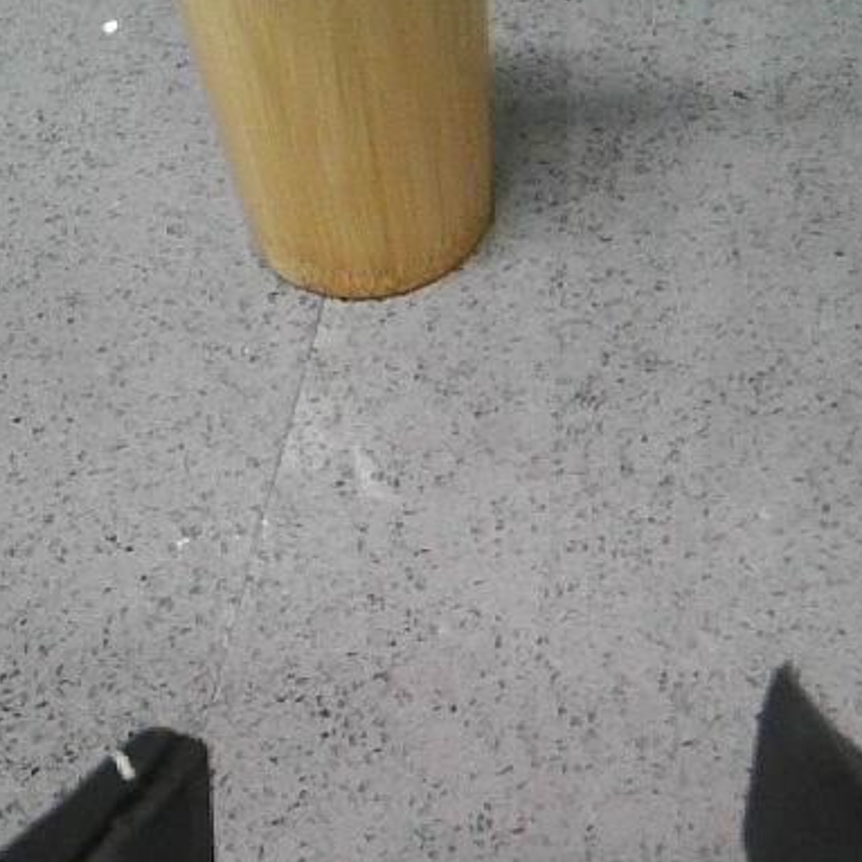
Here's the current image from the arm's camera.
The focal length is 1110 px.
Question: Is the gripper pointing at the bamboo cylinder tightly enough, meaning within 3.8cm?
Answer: nope

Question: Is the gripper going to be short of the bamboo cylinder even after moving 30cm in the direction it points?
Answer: nope

